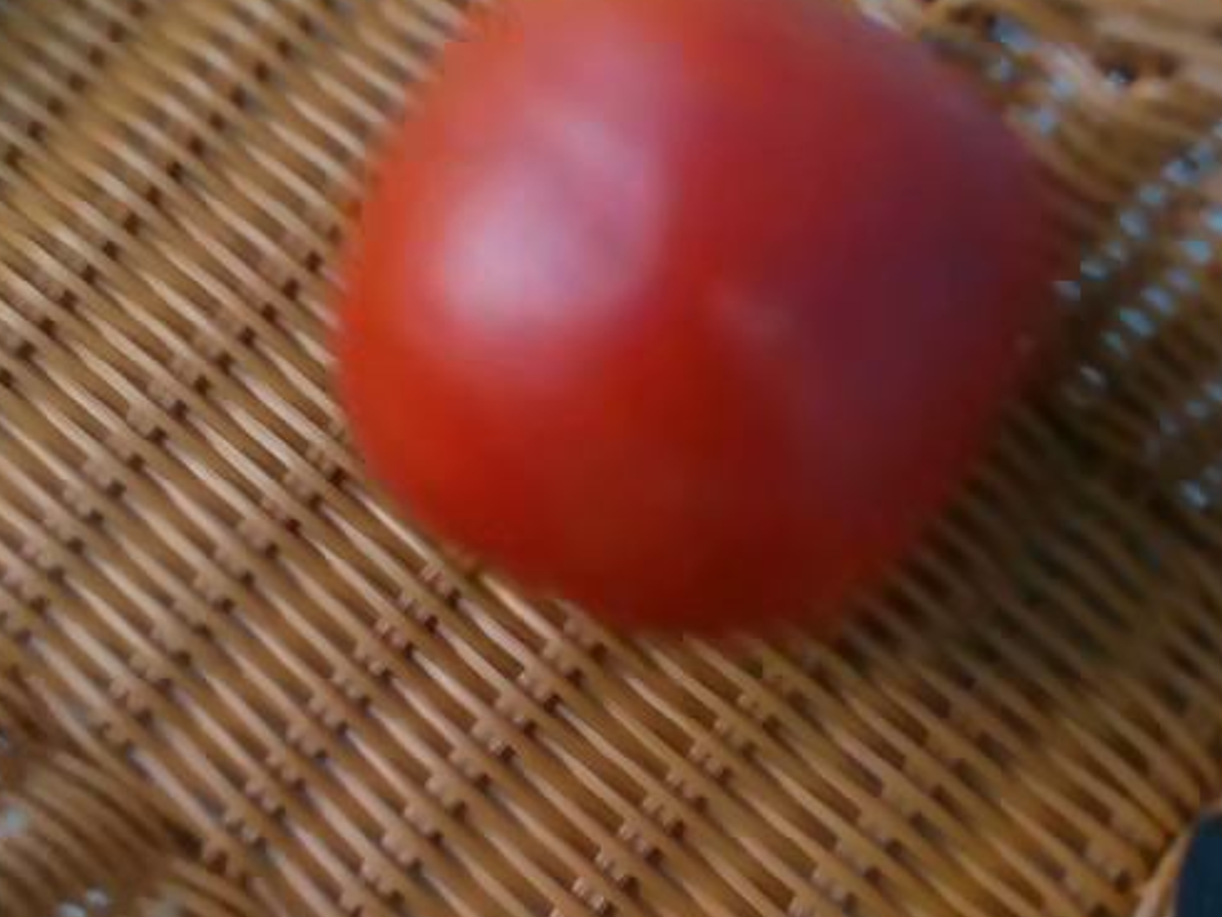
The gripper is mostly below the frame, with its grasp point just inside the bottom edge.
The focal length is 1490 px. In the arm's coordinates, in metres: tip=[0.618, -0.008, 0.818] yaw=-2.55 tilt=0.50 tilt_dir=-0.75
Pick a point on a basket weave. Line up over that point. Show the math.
Basket weave: at (103, 508)
Going straight down, the gripper lands at: (632, 768)
Error right in the picture ≈ -0.081 m
Error up in the picture ≈ 0.040 m
Picture right, in the arm's axes = (cos(yaw), sin(yaw)) = (cos(-2.55), sin(-2.55)) = (-0.830, -0.558)
Picture up, in the arm's axes = (-sin(yaw), cos(yaw)) = (0.558, -0.830)
Move = error right * picture right + error up * picture up = -0.081 * (-0.830, -0.558) + 0.040 * (0.558, -0.830) = (0.090, 0.012) m
Target = tip + move = (0.618, -0.008) + (0.090, 0.012) = (0.708, 0.004) m
Length of the move = sqrt(0.090^2 + 0.012^2) = 0.091 m
Lined up to begin with (within 0.02 m)? 0.091 >= 0.02, so no
